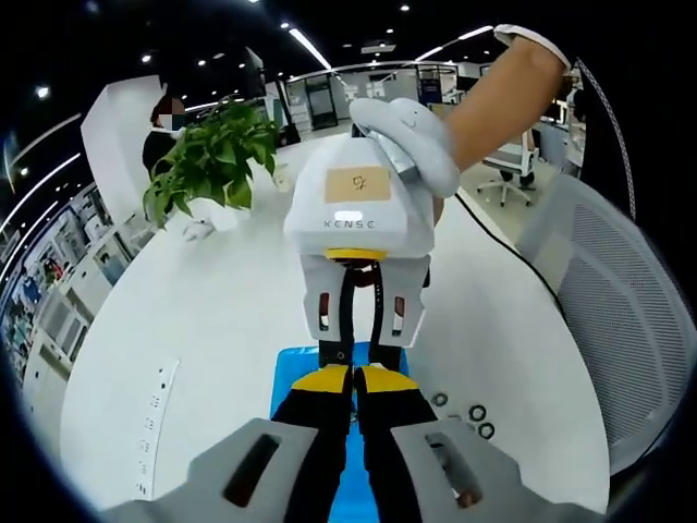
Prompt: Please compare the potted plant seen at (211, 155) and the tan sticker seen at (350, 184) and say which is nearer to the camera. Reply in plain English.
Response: Of the potted plant seen at (211, 155) and the tan sticker seen at (350, 184), the shallower in depth is the tan sticker.

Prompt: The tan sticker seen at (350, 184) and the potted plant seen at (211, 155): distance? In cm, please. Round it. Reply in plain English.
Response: Measured in 3D, the distance from the tan sticker seen at (350, 184) to the potted plant seen at (211, 155) is 44 cm.

